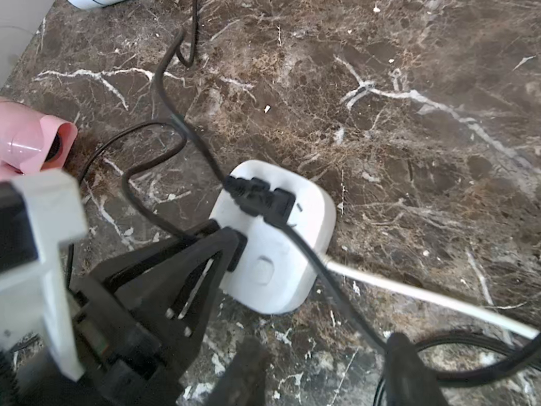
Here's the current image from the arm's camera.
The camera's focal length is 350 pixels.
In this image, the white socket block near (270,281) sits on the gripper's left.
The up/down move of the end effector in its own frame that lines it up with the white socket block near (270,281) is 4.1 in down.
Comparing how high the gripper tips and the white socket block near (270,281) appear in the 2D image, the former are lower.
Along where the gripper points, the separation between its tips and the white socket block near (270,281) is 5.1 in.
